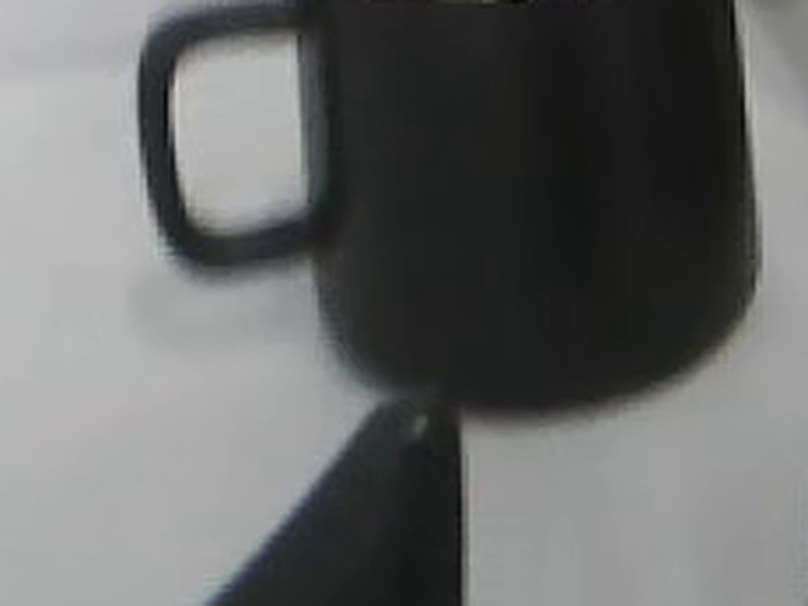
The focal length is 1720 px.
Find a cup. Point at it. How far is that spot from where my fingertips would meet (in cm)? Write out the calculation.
Where the fingertips would meet: at (633, 569), depth ≈ 12.0 cm
Cup: at (529, 225), depth ≈ 29.8 cm
Ahead = object depth - fingertip depth = 29.8 - 12.0 = 17.8 cm
Right of the fingertips ≈ -1.4 cm
Down from the fingertips ≈ -0.7 cm
Total distance = √(ahead² + right² + down²) = √(17.8² + (-1.4)² + (-0.7)²) = 17.9 cm
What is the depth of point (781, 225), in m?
0.368
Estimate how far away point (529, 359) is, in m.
0.307
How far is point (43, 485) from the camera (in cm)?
30.6
